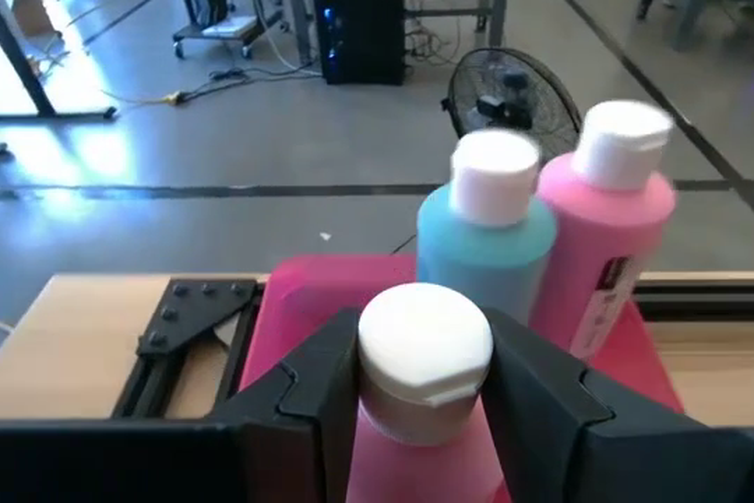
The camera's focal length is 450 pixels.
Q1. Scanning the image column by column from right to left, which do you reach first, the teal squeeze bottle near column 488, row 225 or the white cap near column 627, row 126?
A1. the white cap

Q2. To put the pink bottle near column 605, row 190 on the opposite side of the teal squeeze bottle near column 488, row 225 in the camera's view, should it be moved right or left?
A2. left

